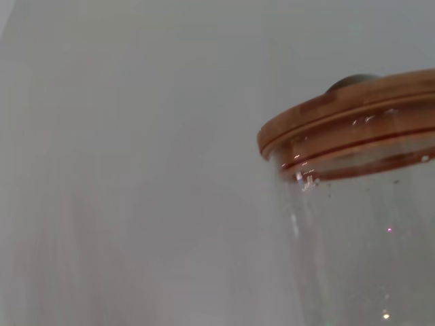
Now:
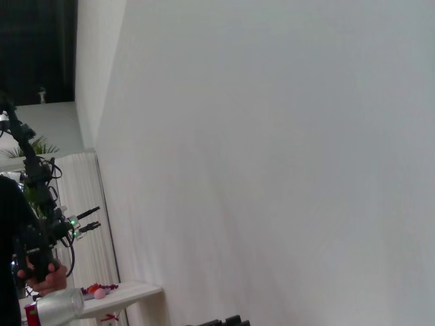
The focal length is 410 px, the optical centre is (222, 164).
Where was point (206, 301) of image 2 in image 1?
out of view
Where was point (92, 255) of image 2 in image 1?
out of view
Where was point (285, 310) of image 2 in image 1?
out of view
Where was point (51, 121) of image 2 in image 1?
out of view
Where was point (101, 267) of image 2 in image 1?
out of view
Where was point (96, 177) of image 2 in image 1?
out of view
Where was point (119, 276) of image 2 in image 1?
out of view
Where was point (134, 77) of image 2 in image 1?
out of view
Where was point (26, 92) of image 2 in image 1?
out of view
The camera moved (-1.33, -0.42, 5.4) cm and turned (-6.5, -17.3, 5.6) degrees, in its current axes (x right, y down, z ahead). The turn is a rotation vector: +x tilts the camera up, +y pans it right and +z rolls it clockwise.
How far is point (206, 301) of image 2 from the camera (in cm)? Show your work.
In image 1: out of view, so can't triangulate
Estimated depth ≈ 144.4 cm
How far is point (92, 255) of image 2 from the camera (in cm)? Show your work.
In image 1: out of view, so can't triangulate
Estimated depth ≈ 339.8 cm
